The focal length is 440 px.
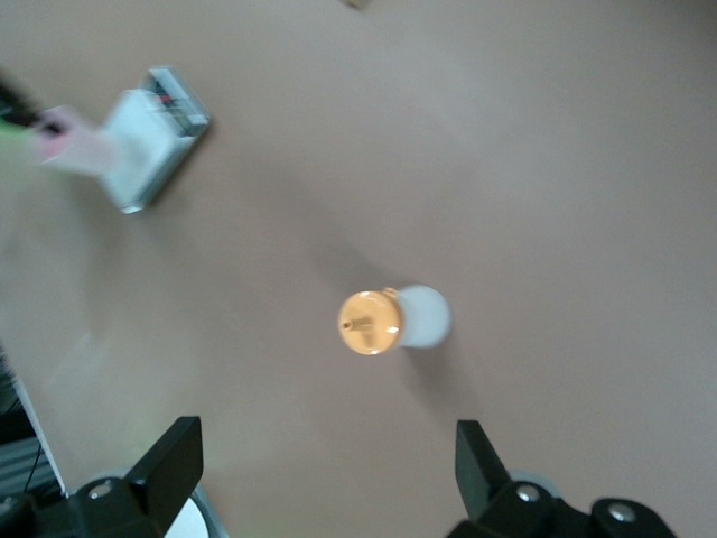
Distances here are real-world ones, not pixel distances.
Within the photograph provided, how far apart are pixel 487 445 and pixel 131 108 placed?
2.436ft

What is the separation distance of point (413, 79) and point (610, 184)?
0.25 metres

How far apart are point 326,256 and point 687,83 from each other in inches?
16.38

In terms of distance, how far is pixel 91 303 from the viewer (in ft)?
2.42

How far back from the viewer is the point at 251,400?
0.59 meters

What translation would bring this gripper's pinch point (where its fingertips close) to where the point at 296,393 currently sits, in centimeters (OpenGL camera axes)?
(-7.4, -10.0, -40.0)

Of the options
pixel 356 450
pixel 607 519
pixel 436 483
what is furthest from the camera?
pixel 356 450

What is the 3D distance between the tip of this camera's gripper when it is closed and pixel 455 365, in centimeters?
34.2

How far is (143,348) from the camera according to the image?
2.236ft

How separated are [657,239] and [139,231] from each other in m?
0.70

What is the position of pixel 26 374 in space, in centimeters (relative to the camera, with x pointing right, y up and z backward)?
(-62.6, -19.4, -80.2)

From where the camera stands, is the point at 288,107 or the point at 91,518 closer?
the point at 91,518

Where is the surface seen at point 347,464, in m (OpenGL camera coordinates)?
(-0.017, -0.237, -0.529)

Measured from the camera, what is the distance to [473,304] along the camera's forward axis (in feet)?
1.57

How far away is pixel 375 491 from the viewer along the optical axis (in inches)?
20.15

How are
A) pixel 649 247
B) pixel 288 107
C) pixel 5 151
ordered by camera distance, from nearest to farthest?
pixel 649 247 → pixel 288 107 → pixel 5 151

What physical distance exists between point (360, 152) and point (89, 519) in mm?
498

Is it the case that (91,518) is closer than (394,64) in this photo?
Yes

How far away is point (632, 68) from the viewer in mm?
428

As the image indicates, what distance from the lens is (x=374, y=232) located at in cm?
53.1

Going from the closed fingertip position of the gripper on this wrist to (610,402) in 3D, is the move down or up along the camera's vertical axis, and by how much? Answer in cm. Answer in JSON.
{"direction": "down", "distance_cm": 6.9}

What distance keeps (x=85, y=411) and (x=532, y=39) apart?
2.819ft

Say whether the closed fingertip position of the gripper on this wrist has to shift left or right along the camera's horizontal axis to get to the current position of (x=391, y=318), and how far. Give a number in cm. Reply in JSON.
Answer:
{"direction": "right", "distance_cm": 3.5}

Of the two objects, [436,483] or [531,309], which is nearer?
[531,309]

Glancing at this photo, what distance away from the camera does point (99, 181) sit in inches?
29.40

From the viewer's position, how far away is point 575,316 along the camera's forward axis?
43.6cm

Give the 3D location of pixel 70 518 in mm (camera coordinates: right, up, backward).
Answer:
(-66, -56, -98)
